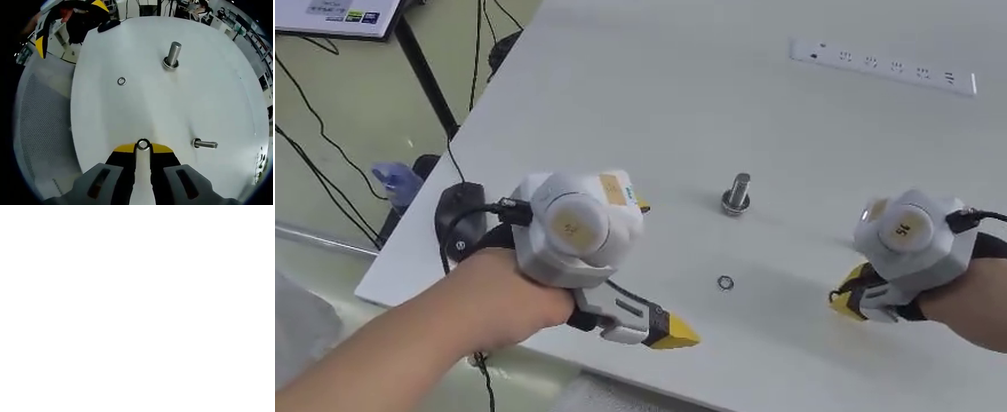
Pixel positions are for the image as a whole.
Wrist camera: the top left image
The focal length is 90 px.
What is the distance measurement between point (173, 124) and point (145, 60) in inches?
5.90

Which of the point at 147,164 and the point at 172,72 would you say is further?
the point at 172,72

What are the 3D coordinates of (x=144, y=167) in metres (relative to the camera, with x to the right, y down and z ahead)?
(0.009, 0.107, 0.127)

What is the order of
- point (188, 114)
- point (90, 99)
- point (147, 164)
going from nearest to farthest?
1. point (147, 164)
2. point (188, 114)
3. point (90, 99)

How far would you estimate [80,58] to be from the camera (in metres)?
0.218

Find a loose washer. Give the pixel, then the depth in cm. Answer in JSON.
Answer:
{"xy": [122, 81], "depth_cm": 17.9}

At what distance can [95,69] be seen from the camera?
19.5 cm

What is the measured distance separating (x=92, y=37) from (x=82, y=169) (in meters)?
0.439

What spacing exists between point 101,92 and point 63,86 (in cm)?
12.8

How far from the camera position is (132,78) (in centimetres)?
17.9

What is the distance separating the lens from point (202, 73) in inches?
6.96

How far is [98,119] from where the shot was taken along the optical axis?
0.515 feet

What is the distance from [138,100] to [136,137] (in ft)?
0.215

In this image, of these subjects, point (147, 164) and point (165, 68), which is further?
point (165, 68)

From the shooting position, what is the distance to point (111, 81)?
7.09 inches

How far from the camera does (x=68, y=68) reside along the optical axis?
19.4cm

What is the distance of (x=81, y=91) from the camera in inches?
7.03

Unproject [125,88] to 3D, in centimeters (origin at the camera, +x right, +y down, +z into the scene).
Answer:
(-2.6, -3.2, 17.3)

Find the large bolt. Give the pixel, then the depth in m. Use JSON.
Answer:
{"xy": [172, 56], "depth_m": 0.144}

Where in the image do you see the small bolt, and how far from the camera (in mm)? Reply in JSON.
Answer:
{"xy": [204, 145], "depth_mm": 103}
